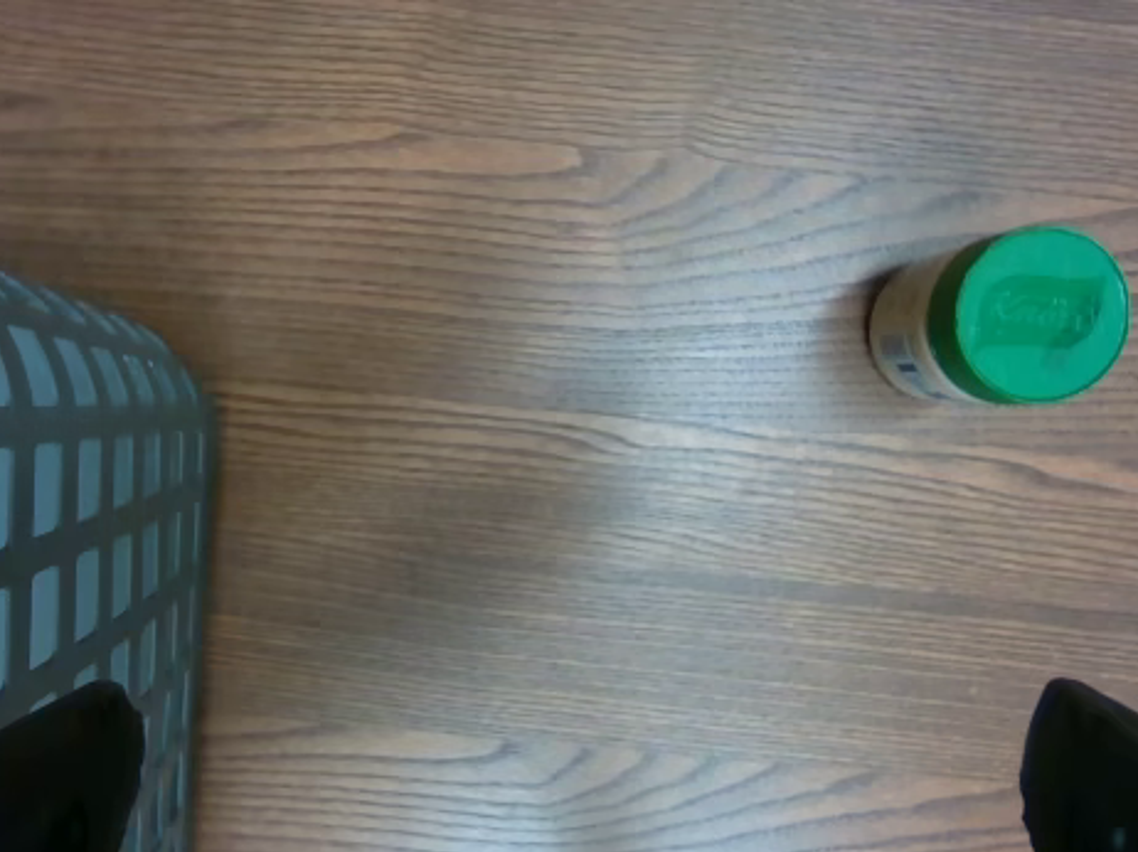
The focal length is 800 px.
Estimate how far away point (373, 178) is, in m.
0.372
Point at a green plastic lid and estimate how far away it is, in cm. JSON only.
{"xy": [1030, 304], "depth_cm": 29.3}
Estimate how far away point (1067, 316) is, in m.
0.293
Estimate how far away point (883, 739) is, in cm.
39.3
